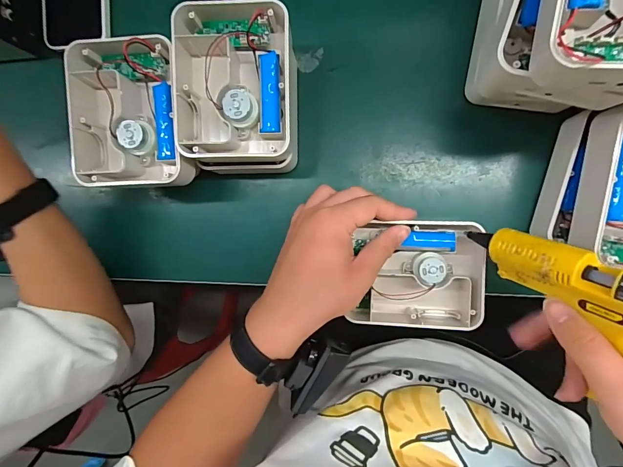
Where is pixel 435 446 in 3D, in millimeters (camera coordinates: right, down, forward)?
(108, 185, 306)

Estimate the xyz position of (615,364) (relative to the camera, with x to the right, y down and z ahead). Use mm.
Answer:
(190, 82, 220)

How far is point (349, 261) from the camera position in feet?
0.95

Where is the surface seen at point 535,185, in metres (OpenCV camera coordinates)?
(0.217, -0.046, 0.341)

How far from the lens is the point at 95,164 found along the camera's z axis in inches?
13.11

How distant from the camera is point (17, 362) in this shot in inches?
11.29

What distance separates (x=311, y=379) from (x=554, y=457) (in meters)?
0.21

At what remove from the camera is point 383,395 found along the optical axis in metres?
0.35

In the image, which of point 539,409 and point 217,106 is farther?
point 539,409

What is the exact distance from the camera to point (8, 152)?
12.75 inches

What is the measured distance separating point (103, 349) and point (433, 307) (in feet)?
1.05

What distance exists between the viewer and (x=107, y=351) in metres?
0.33

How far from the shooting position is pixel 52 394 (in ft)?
0.97

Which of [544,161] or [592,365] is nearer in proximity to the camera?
[592,365]

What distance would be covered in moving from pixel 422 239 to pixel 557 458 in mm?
214

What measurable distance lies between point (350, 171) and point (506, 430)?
0.28m

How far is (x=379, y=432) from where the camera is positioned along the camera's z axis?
0.32 m

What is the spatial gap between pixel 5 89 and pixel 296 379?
386mm

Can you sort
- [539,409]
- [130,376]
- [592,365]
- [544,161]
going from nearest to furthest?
[592,365] < [544,161] < [539,409] < [130,376]

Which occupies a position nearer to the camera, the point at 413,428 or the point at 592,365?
the point at 592,365

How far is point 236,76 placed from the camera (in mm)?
327

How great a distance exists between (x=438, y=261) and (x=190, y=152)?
0.24m

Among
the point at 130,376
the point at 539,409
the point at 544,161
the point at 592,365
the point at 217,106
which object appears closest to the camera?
the point at 592,365
